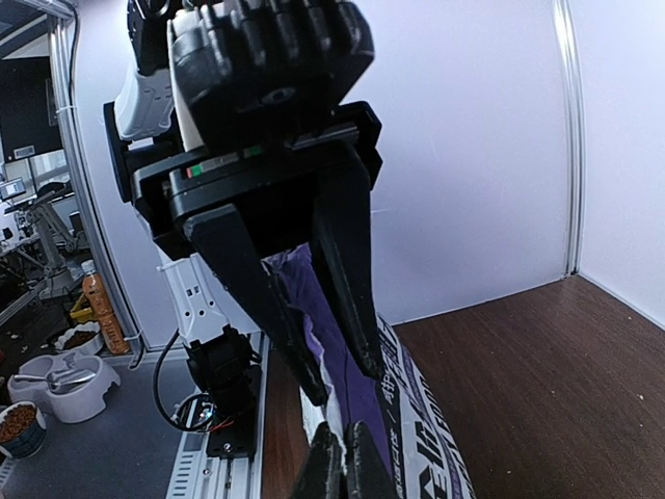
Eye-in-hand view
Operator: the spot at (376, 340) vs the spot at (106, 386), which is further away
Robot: The spot at (106, 386).
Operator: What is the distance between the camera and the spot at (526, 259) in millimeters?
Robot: 720 mm.
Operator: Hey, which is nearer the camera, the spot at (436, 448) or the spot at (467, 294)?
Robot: The spot at (436, 448).
